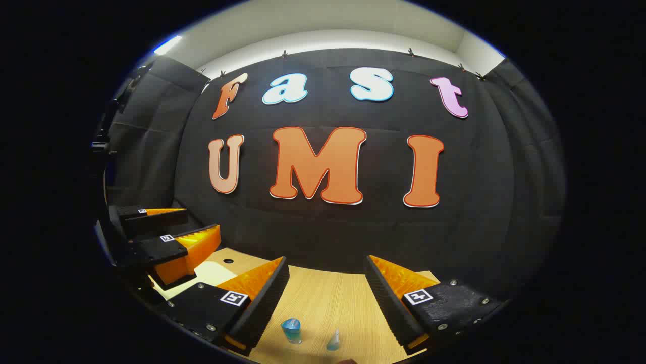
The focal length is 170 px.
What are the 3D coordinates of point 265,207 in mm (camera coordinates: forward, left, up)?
(661, 254, -97)

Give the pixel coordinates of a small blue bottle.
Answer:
[291, 331]

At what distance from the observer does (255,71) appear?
694 millimetres

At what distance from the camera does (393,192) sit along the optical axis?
0.56m

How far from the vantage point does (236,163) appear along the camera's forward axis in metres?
0.68

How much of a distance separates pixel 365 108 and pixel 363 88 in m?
0.13

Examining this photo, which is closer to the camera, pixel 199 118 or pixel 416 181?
pixel 416 181

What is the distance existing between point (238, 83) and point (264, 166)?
71.2cm

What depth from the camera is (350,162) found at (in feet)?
1.90

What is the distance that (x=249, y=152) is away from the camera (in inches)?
26.09

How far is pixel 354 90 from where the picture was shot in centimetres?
58.2

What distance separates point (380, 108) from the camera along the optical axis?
1.834 ft

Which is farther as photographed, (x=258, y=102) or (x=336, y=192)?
(x=258, y=102)

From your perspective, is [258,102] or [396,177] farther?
[258,102]

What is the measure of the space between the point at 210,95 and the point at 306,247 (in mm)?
1292

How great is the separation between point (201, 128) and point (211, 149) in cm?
26.9

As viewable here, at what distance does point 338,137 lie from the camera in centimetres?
58.5

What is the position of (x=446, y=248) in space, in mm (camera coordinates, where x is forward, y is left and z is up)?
(520, -542, -312)

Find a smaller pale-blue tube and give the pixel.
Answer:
[333,341]
